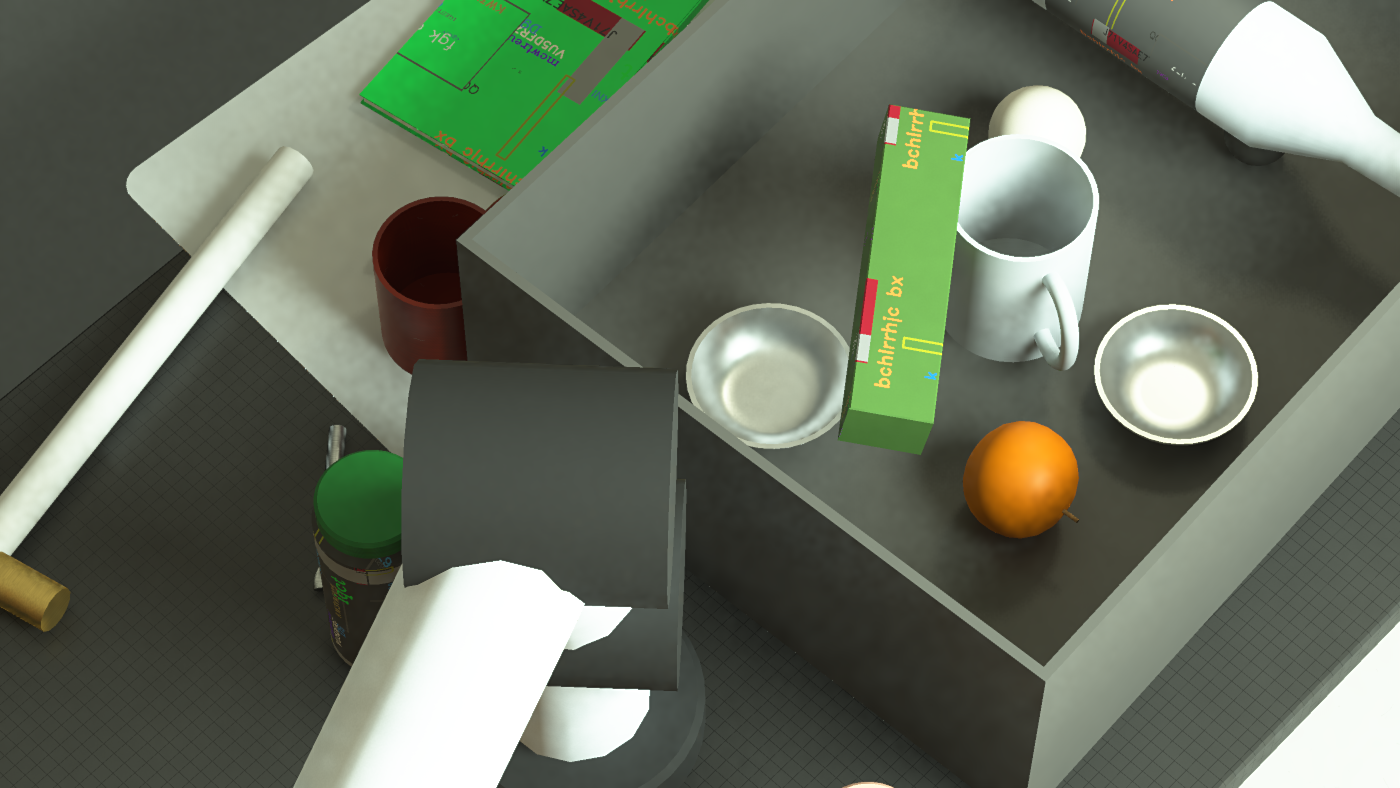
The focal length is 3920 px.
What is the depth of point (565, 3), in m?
2.366
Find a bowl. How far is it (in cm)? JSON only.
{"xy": [769, 374], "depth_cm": 223.4}
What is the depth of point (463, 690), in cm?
171.6
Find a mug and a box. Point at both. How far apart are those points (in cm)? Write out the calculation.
Mug: pixel (1022, 219), depth ≈ 226.4 cm
Box: pixel (904, 280), depth ≈ 210.1 cm
Gap in the image plane ≈ 8.6 cm
Depth gap = 226.4 − 210.1 = 16.3 cm
Distance = √(gap in the image plane² + depth gap²) = √(8.6² + 16.3²) = 18.4 cm
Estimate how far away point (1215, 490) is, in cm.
200.8
